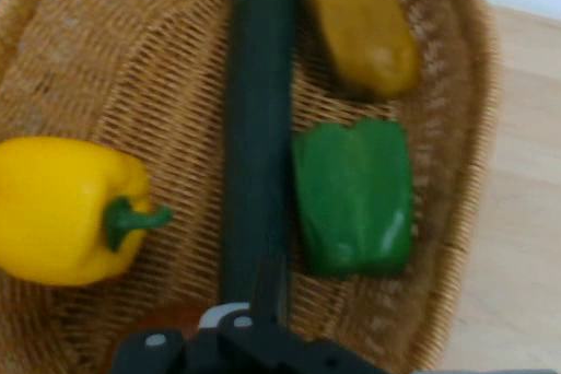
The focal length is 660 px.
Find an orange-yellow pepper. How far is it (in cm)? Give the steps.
Location: (363, 25)
Opposite edges: (326, 43), (403, 11)
Size in the image = sqrt((403 - 326)**2 + (43 - 11)**2) = 83 px
Actual size ~ 4.9 cm
Depth = focal length * actual size / size in the image = 660 * 4.9 / 83 = 39.0 cm
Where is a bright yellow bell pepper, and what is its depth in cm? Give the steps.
Location: (54, 209)
Opposite edges: (62, 286), (80, 140)
Size in the image = sqrt((80 - 62)**2 + (286 - 140)**2) = 147 px
Actual size ~ 7.3 cm
Depth = focal length * actual size / size in the image = 660 * 7.3 / 147 = 32.8 cm
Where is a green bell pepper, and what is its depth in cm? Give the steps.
Location: (354, 200)
Opposite edges: (349, 126), (359, 274)
Size in the image = sqrt((359 - 349)**2 + (274 - 126)**2) = 148 px
Actual size ~ 7.8 cm
Depth = focal length * actual size / size in the image = 660 * 7.8 / 148 = 34.8 cm
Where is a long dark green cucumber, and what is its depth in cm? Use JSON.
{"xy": [258, 118], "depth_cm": 36.5}
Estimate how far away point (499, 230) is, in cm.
40.3
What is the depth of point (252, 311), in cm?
14.1
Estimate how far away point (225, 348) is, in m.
0.132
